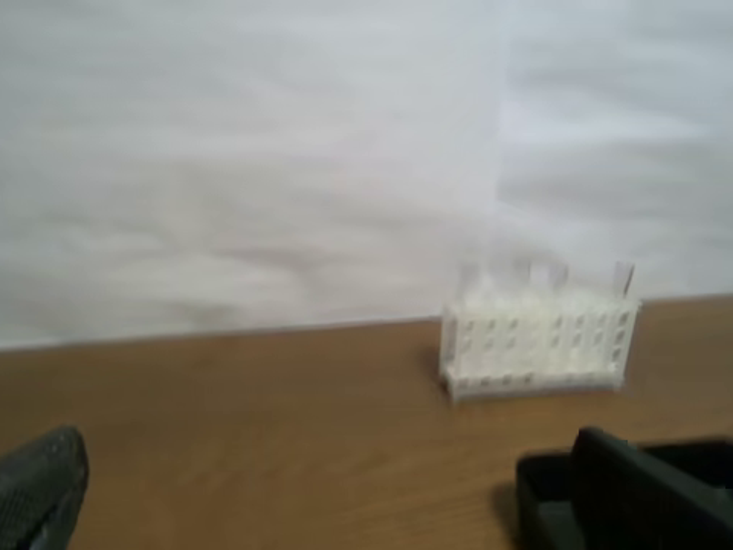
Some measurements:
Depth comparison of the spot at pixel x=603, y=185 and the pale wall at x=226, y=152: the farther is the spot at pixel x=603, y=185.
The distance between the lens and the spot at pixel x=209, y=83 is 53.3 centimeters.
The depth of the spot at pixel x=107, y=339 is 61.3 centimeters.
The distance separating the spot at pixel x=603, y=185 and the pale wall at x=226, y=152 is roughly 47.8 centimeters.
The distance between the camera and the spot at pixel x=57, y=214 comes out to 54.9 centimeters.
